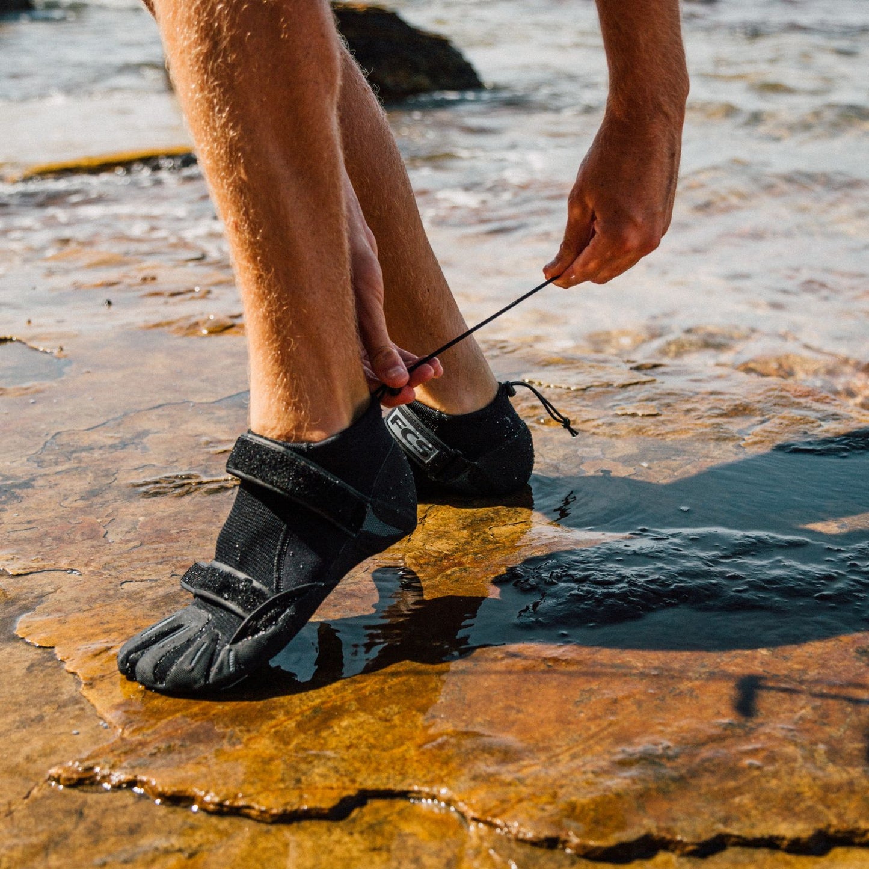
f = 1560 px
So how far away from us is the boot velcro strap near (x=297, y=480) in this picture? 1126 mm
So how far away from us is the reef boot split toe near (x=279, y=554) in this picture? 1143 mm
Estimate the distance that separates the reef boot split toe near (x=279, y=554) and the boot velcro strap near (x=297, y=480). 59 mm
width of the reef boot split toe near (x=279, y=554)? 119 mm
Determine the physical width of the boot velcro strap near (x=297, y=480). 30 mm
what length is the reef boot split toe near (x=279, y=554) 253 mm
